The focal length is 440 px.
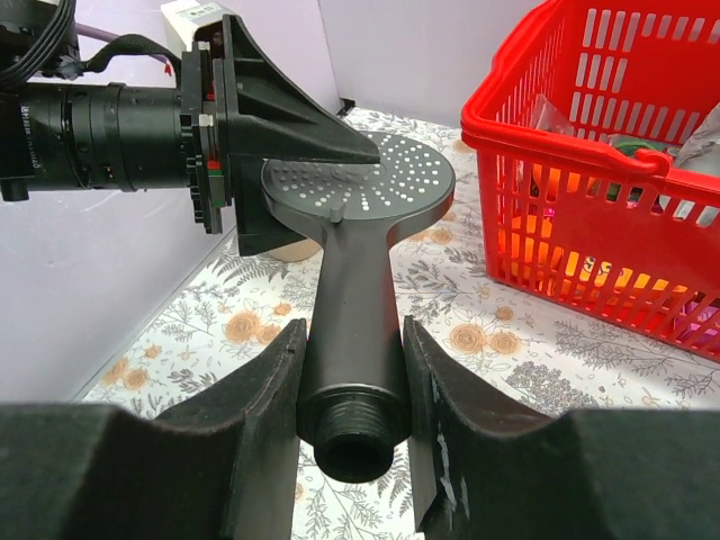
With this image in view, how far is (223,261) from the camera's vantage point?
2.102ft

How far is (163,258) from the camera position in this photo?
633 mm

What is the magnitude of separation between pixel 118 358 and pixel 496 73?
553mm

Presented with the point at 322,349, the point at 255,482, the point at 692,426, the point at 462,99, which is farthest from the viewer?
the point at 462,99

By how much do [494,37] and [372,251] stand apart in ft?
1.89

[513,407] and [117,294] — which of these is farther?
[117,294]

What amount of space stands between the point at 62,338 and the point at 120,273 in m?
0.10

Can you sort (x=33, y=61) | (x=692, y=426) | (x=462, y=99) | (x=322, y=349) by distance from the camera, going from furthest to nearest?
1. (x=462, y=99)
2. (x=33, y=61)
3. (x=322, y=349)
4. (x=692, y=426)

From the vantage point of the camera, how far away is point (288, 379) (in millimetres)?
101

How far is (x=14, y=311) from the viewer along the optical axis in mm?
485

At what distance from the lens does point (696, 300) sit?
40.5 cm

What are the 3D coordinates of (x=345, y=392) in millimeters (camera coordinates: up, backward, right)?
(-33, -123, -4)

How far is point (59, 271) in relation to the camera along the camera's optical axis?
51.1 centimetres

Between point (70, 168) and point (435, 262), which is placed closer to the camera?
point (70, 168)

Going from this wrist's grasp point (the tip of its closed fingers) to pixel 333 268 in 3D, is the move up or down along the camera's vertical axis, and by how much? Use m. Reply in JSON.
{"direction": "up", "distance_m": 0.022}

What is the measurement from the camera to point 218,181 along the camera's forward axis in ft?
0.74

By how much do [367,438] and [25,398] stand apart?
1.941ft

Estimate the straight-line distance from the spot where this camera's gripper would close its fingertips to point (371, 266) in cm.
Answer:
4.0

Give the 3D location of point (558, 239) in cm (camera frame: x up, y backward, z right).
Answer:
(3.5, -42.4, 19.1)

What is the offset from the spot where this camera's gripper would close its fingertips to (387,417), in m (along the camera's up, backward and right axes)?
(-0.021, 0.025, 0.009)

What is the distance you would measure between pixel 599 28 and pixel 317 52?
1.474ft

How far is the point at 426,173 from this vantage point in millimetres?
269

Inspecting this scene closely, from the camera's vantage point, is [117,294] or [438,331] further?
[117,294]

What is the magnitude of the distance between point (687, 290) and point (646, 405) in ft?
0.41

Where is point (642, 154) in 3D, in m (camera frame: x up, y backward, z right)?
(0.083, -0.303, 0.196)

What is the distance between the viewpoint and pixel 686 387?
0.44 meters

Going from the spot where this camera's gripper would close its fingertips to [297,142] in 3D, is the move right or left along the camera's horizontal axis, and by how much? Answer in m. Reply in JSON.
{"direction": "left", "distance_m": 0.030}
